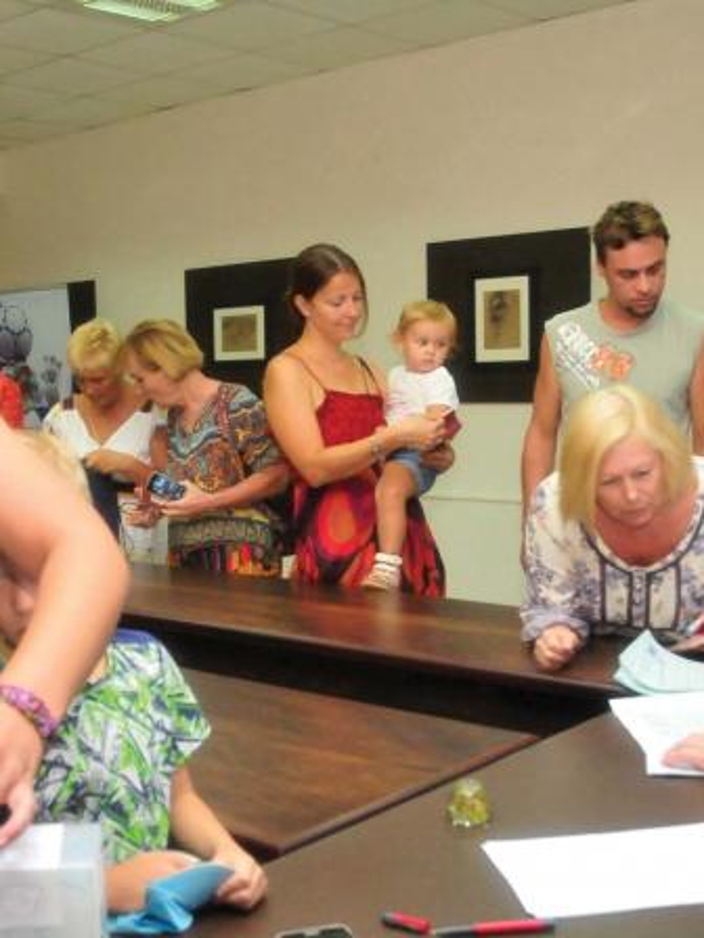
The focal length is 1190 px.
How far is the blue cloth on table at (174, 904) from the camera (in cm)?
117.3
